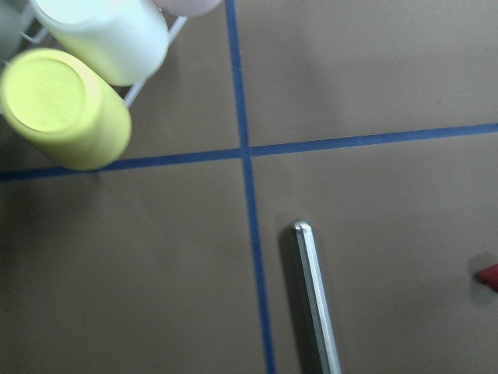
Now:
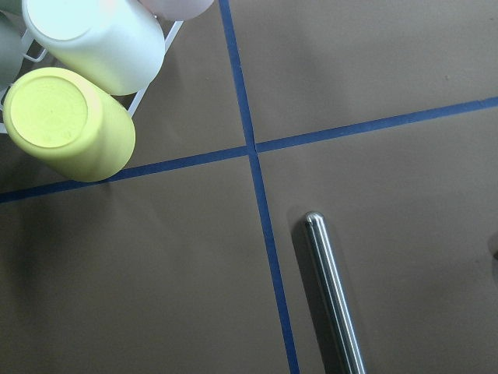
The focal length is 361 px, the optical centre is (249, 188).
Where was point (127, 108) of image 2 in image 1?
[124, 99]
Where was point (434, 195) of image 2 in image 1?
[419, 213]
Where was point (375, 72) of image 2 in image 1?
[372, 88]
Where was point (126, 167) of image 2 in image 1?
[119, 158]
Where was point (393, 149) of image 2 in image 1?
[383, 165]
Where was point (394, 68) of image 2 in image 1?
[391, 86]
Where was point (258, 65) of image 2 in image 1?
[259, 70]
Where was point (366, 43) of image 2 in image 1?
[366, 59]
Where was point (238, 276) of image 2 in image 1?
[221, 278]
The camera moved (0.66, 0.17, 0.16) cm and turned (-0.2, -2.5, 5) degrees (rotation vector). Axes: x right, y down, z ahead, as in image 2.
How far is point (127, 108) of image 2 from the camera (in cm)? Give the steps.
Same point in image 1: (124, 99)
Lens distortion: small
With the camera's turn undone = (124, 99) rotated by (0.2, 2.5, -5) degrees = (134, 109)
Disparity in x = 134 - 127 = 7 px, too small to triangulate
Estimated depth ≈ 36.5 cm
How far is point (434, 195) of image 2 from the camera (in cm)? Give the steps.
Same point in image 1: (419, 213)
Lens distortion: small
With the camera's turn undone = (419, 213) rotated by (0.2, 2.5, -5) degrees = (440, 196)
Disparity in x = 440 - 434 = 6 px, too small to triangulate
Estimated depth ≈ 37.1 cm
